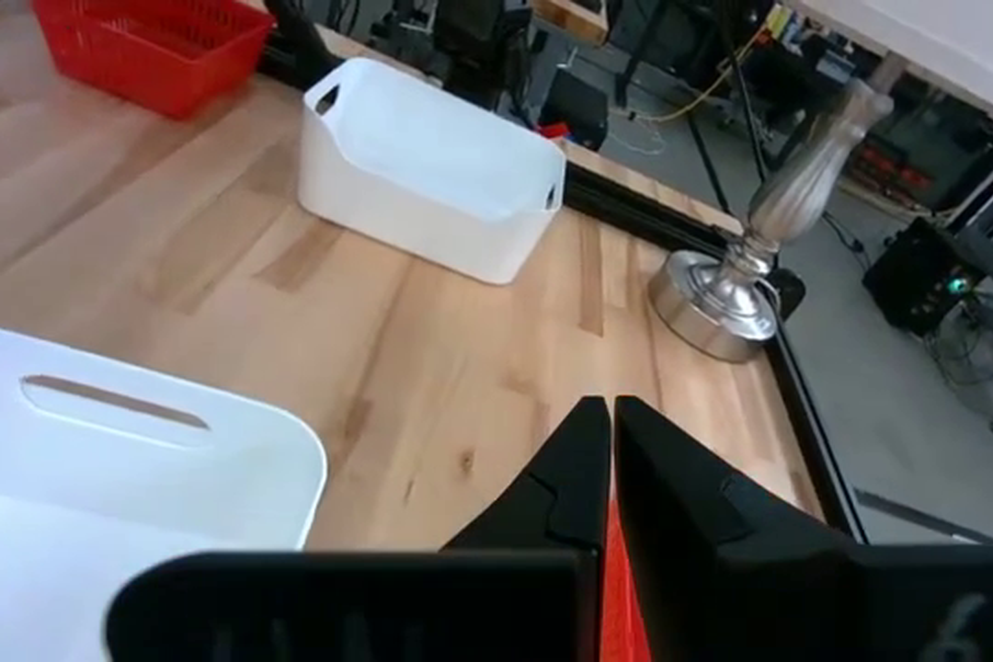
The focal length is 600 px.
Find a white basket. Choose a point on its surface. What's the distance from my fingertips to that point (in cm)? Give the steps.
Where the fingertips would meet: pixel (624, 433), depth ≈ 10.9 cm
White basket: pixel (425, 144), depth ≈ 53.2 cm
Ahead = object depth - fingertip depth = 53.2 - 10.9 = 42.3 cm
Right of the fingertips ≈ -13.5 cm
Down from the fingertips ≈ -18.3 cm
Total distance = √(ahead² + right² + down²) = √(42.3² + (-13.5)² + (-18.3)²) = 48.0 cm
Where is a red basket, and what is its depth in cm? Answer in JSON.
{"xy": [162, 52], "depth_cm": 42.5}
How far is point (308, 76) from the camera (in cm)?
58.8
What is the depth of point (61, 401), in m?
0.193
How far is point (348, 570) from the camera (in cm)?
3.6
